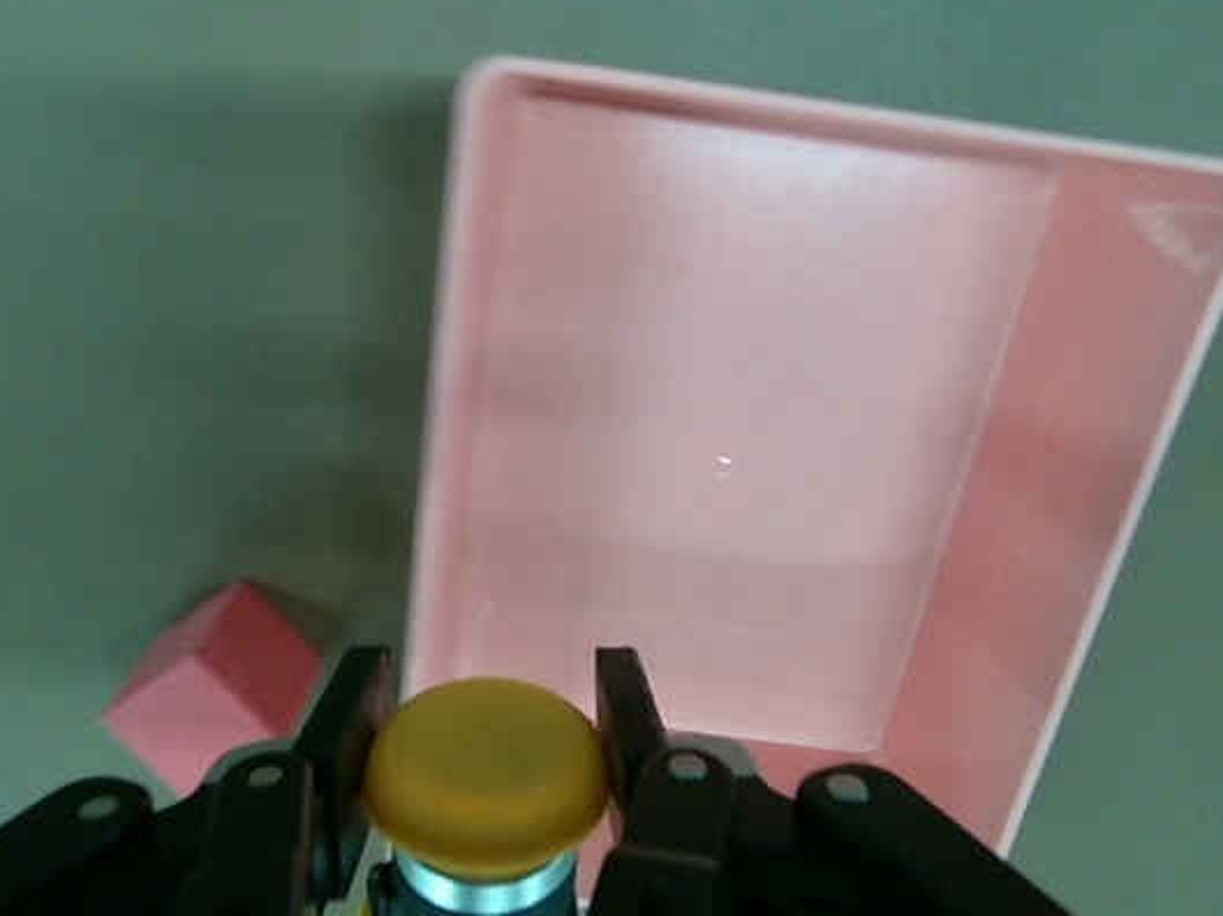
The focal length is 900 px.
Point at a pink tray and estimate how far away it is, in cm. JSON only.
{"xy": [810, 385], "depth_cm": 38.8}
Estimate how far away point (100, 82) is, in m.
0.361
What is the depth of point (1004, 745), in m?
0.349
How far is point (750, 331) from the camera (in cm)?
38.1
